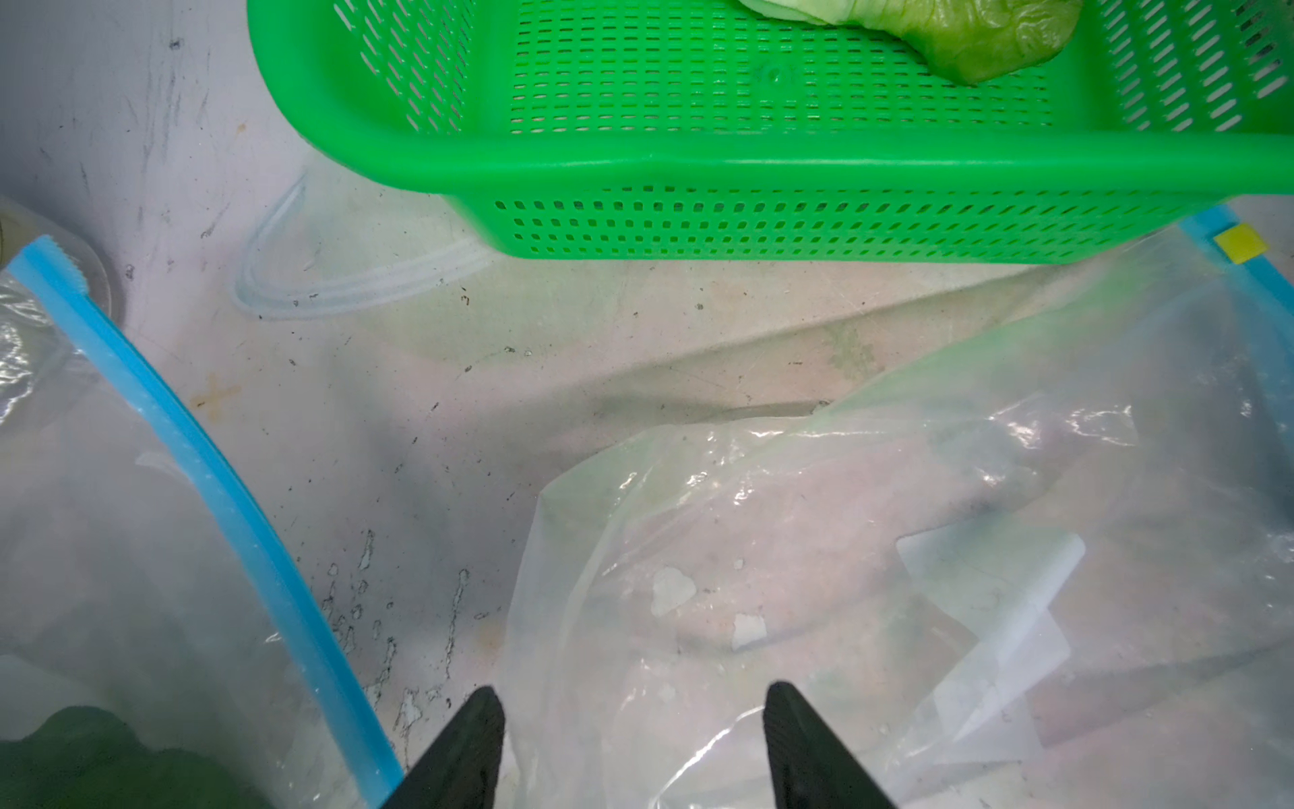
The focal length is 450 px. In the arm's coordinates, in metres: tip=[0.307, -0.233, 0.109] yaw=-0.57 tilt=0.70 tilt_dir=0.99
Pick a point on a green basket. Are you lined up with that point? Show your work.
Green basket: pixel (856, 158)
Spot straight below the gripper: (631, 619)
Gap right in the image: about 0.059 m
Gap up in the image: about 0.120 m
Image right, in the arm's axes = (cos(yaw), sin(yaw)) = (cos(-0.57), sin(-0.57)) = (0.842, -0.540)
Image up, in the arm's axes = (-sin(yaw), cos(yaw)) = (0.540, 0.842)
Move = gap right * image right + gap up * image up = 0.059 * (0.842, -0.540) + 0.120 * (0.540, 0.842) = (0.114, 0.069) m
Goal = tip + move = (0.307, -0.233) + (0.114, 0.069) = (0.421, -0.164) m
Distance to move = sqrt(0.114^2 + 0.069^2) = 0.133 m
Lined up (within 0.02 m)? 0.133 >= 0.02, so no
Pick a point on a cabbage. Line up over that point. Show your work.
Cabbage: pixel (977, 40)
Spot straight below the gripper: (631, 619)
Gap right in the image: about 0.151 m
Gap up in the image: about 0.228 m
Image right, in the arm's axes = (cos(yaw), sin(yaw)) = (cos(-0.57), sin(-0.57)) = (0.842, -0.540)
Image up, in the arm's axes = (-sin(yaw), cos(yaw)) = (0.540, 0.842)
Move = gap right * image right + gap up * image up = 0.151 * (0.842, -0.540) + 0.228 * (0.540, 0.842) = (0.250, 0.110) m
Goal = tip + move = (0.307, -0.233) + (0.250, 0.110) = (0.557, -0.123) m
Distance to move = sqrt(0.250^2 + 0.110^2) = 0.273 m
Lined up before moving (within 0.02 m)? 0.273 >= 0.02, so no
